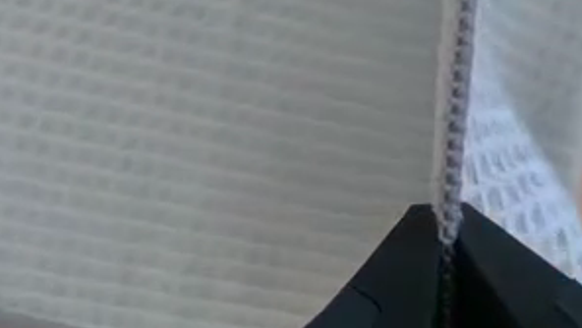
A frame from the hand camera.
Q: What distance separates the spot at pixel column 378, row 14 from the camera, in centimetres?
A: I'd estimate 20.8 centimetres.
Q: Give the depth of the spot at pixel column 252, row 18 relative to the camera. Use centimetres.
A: Its depth is about 21.0 centimetres.
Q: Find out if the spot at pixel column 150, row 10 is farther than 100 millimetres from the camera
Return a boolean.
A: true
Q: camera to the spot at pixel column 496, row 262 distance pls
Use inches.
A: The depth is 3.1 inches.
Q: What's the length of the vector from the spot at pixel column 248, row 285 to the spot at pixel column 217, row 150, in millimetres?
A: I'd say 49 millimetres.
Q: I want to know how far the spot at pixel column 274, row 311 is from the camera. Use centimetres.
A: About 23.0 centimetres.
